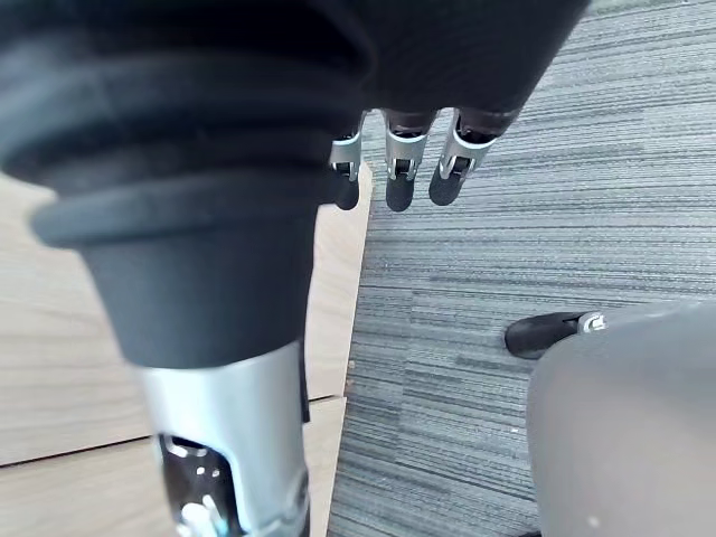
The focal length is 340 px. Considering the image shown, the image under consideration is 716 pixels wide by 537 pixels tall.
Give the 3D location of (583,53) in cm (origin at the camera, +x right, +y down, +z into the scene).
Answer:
(42.5, -41.5, 59.8)

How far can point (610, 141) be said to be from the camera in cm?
56.0

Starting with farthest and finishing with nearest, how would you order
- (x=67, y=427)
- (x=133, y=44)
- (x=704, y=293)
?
(x=704, y=293), (x=67, y=427), (x=133, y=44)

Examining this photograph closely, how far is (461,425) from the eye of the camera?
22.70 inches

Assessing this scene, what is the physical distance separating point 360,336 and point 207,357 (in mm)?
643

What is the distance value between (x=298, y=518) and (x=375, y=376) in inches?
23.87

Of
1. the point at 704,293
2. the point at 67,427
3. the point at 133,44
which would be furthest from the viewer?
the point at 704,293

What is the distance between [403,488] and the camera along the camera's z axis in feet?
1.948

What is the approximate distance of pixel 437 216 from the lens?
0.663 meters

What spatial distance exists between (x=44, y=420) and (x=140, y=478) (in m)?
0.110

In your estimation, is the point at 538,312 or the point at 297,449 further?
the point at 538,312

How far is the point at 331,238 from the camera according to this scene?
61.1cm

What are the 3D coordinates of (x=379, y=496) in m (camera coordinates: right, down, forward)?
(0.057, 0.386, 0.607)

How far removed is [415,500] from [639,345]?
1.855ft

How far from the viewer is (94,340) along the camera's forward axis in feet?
0.861

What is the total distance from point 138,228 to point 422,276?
63.4 cm

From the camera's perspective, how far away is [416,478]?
0.588m

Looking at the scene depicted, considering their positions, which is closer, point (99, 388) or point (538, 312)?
point (99, 388)

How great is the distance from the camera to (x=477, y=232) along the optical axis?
2.055 feet

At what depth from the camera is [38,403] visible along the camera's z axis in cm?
23.4

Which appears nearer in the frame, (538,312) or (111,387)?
(111,387)

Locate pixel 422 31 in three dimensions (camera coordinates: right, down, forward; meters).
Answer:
(0.012, -0.040, 0.054)
